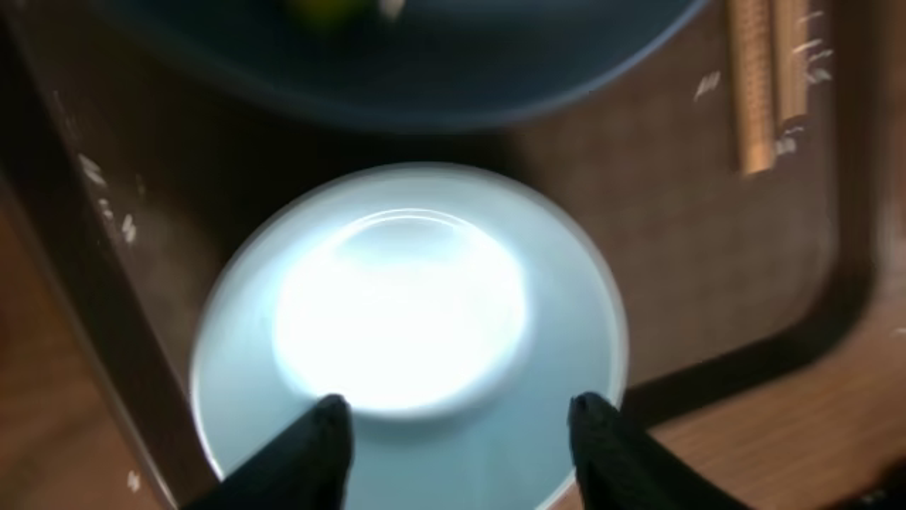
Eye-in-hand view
### Horizontal and vertical move so the jaws point at the round dark blue dish at (476, 63) in millimetres? Return JSON. Use signs: + is left and down.
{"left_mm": -7, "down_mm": -63}

### Still short of the round dark blue dish at (476, 63) after the jaws advance 40 millimeters straight ahead? Return JSON.
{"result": true}

